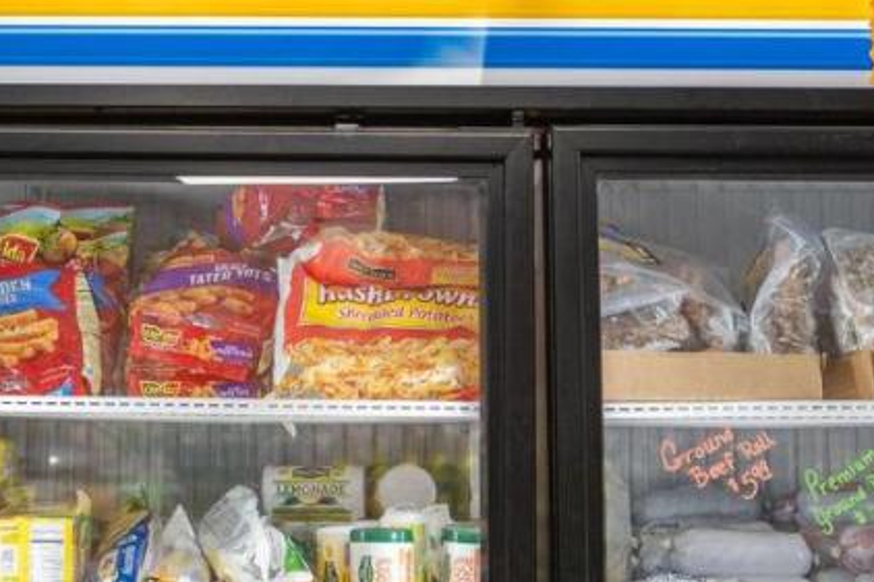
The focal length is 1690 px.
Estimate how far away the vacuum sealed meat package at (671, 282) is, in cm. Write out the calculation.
Edge pixels: (600, 311), (744, 312)
Physical size ≈ 22.6 cm
Size in the image = √((744 - 600)² + (312 - 311)²) = 144 px
Distance from the camera = focal length × physical size / size in the image = 1690 × 22.6 / 144 = 265.2 cm
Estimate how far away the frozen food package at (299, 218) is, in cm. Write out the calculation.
Edge pixels: (221, 220), (381, 220)
Physical size ≈ 26.7 cm
Size in the image = 381 - 221 = 160 px
Distance from the camera = focal length × physical size / size in the image = 1690 × 26.7 / 160 = 282.0 cm
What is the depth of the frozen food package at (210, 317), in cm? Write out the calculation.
Edge pixels: (201, 236), (201, 398)
Physical size ≈ 25.9 cm
Size in the image = 398 - 236 = 162 px
Distance from the camera = focal length × physical size / size in the image = 1690 × 25.9 / 162 = 270.2 cm
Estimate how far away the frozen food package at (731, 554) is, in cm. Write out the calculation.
Edge pixels: (668, 550), (814, 556)
Physical size ≈ 23.0 cm
Size in the image = √((814 - 668)² + (556 - 550)²) = 146 px
Distance from the camera = focal length × physical size / size in the image = 1690 × 23.0 / 146 = 266.2 cm
